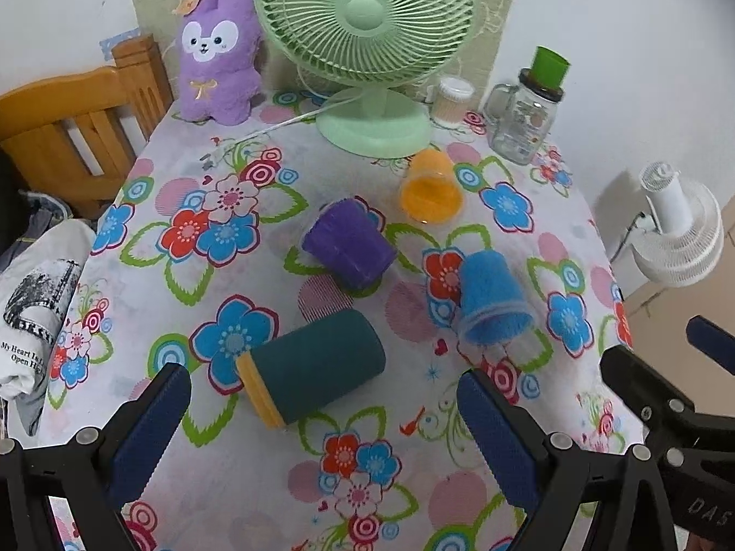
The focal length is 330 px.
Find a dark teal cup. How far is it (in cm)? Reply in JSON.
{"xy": [319, 371], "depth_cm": 24.3}
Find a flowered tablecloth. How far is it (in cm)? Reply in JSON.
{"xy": [221, 485], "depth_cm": 23.7}
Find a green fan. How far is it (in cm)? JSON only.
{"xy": [368, 29], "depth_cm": 24.5}
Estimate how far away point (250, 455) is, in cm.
25.3
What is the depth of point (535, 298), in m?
0.33
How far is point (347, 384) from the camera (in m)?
0.25
